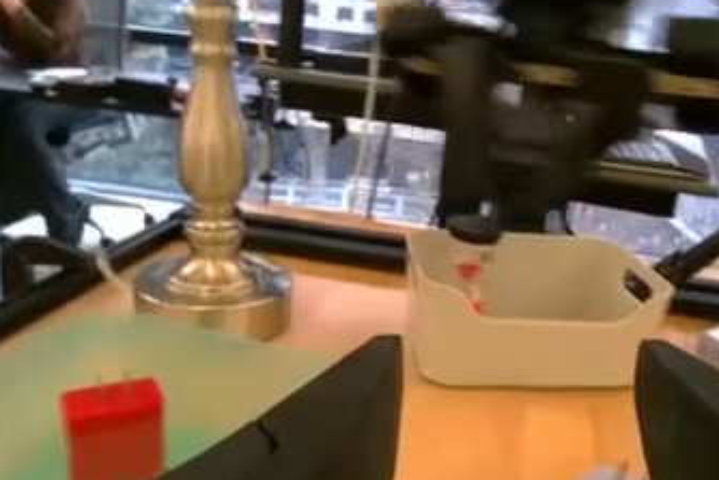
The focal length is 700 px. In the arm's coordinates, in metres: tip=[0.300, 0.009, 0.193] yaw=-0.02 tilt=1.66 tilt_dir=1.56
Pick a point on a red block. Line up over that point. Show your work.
Red block: pixel (113, 412)
Spot straight below the gripper: below the picture
Error right in the picture ≈ -0.162 m
Error up in the picture ≈ 0.214 m
Picture right, in the arm's axes = (cos(yaw), sin(yaw)) = (cos(-0.02), sin(-0.02)) = (1.000, -0.020)
Picture up, in the arm's axes = (-sin(yaw), cos(yaw)) = (0.020, 1.000)
Move = error right * picture right + error up * picture up = -0.162 * (1.000, -0.020) + 0.214 * (0.020, 1.000) = (-0.158, 0.217) m
New position = tip + move = (0.300, 0.009) + (-0.158, 0.217) = (0.142, 0.226) m
Length of the move = sqrt((-0.158)^2 + 0.217^2) = 0.268 m
Lined up before the move (within 0.02 m)? 0.268 >= 0.02, so no
